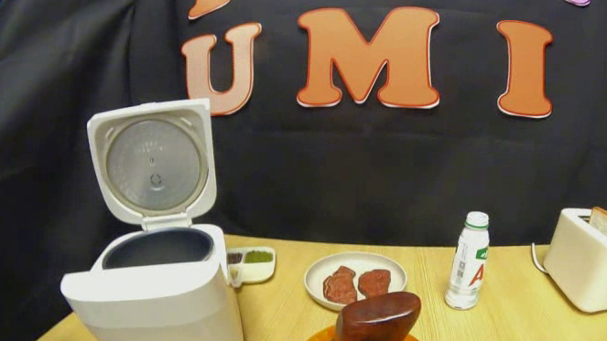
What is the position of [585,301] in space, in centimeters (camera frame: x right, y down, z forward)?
(45.3, 23.9, 26.1)

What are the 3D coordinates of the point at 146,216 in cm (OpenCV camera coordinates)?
(-33.3, 9.8, 54.6)

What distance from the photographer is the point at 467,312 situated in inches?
14.87

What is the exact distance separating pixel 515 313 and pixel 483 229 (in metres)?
0.192

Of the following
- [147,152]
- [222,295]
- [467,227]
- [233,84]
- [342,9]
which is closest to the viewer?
[222,295]

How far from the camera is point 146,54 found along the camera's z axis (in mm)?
940

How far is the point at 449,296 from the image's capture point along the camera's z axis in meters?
0.402

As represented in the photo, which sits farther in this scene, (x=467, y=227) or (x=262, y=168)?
(x=262, y=168)

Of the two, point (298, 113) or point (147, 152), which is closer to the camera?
point (147, 152)

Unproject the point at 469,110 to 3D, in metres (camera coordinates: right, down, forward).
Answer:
(0.396, -0.178, 0.622)

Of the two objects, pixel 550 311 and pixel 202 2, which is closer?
pixel 550 311

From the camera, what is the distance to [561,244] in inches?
15.17

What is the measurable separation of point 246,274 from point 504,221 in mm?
672

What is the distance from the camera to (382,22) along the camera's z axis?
2.099 ft

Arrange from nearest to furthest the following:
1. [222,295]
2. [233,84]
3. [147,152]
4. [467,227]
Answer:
[222,295]
[467,227]
[147,152]
[233,84]

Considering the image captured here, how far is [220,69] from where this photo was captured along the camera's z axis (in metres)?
0.831

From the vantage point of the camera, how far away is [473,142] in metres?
0.633

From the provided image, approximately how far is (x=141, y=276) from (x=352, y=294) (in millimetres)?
363

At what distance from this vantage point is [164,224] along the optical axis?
53.1 cm

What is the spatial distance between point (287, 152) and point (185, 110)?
0.380 m

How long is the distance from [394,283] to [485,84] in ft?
1.894

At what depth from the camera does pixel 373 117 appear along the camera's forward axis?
0.697m

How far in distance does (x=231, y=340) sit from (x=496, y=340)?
38.1 centimetres
